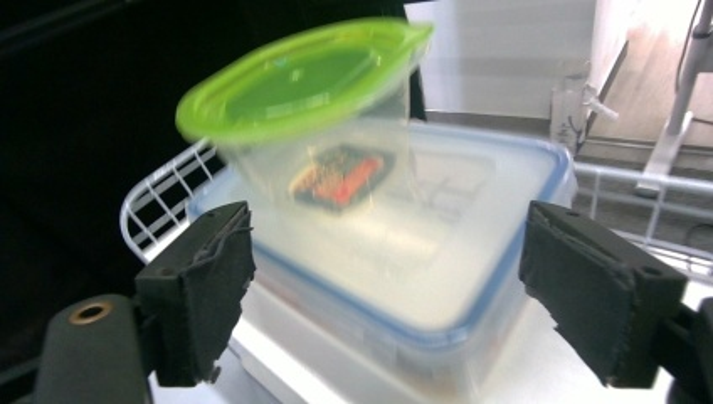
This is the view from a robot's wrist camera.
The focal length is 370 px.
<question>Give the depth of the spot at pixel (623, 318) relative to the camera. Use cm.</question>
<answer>6.5 cm, roughly.</answer>
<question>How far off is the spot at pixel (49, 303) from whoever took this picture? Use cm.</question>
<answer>It's 106.3 cm away.</answer>
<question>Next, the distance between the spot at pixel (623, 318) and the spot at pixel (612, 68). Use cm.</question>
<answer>The distance is about 193.1 cm.</answer>
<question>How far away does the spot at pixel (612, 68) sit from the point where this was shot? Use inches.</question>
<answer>About 61.6 in from the camera.</answer>
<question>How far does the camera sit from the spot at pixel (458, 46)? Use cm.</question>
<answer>Roughly 157.9 cm from the viewpoint.</answer>
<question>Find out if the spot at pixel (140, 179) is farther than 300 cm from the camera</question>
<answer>No.</answer>
